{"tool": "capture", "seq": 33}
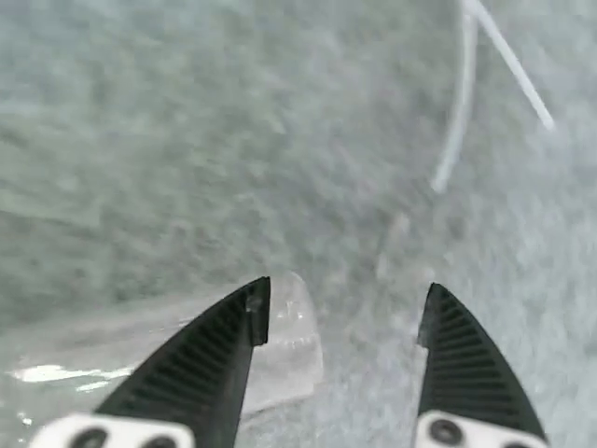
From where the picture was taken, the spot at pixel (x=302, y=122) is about 142 mm away.
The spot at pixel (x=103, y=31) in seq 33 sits 119 mm from the camera.
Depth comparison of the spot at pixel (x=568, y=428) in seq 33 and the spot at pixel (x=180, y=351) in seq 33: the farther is the spot at pixel (x=568, y=428) in seq 33.
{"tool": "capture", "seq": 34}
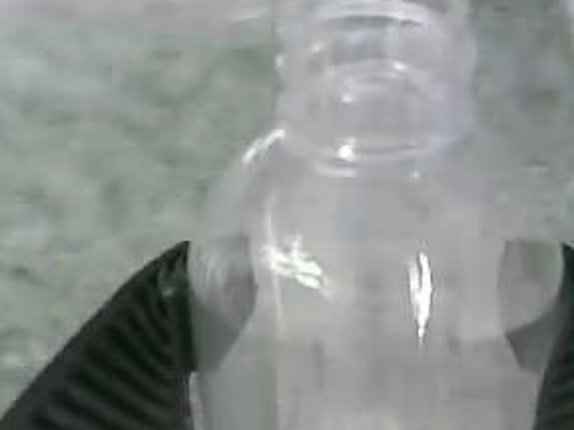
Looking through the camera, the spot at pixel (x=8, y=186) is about 198 mm away.
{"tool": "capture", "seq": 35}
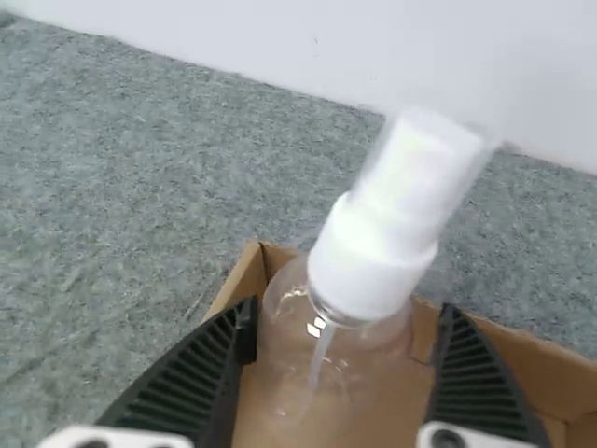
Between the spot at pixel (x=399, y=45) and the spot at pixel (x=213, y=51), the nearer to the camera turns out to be the spot at pixel (x=399, y=45).
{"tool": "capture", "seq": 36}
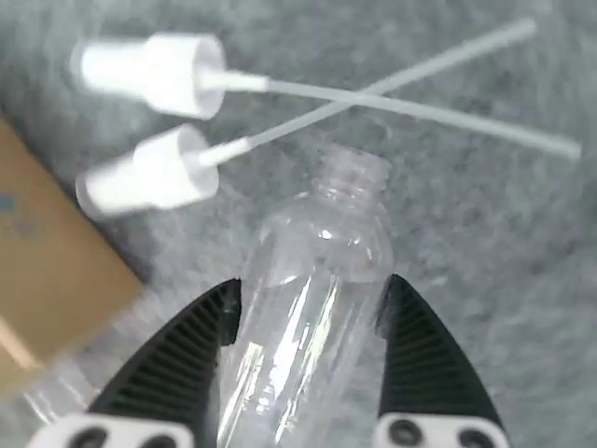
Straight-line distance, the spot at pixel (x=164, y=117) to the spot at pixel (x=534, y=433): 171 mm.
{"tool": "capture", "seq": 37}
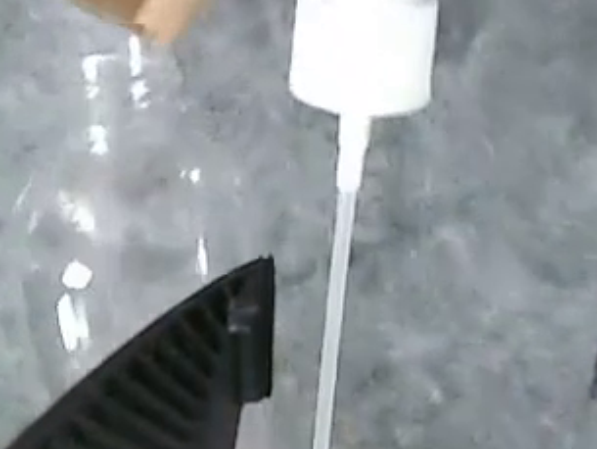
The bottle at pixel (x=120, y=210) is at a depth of 177 mm.
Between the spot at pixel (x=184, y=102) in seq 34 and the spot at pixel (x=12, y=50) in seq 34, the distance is 34 mm.
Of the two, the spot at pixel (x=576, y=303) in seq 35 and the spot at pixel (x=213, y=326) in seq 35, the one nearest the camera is the spot at pixel (x=213, y=326) in seq 35.
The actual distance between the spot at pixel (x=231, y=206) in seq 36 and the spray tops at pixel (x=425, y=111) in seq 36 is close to 72 mm.
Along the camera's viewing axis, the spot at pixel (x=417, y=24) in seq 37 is 137 mm out.
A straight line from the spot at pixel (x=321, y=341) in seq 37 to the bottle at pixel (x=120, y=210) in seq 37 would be 49 mm long.
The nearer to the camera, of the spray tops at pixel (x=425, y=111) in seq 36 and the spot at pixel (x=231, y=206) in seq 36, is the spray tops at pixel (x=425, y=111) in seq 36.
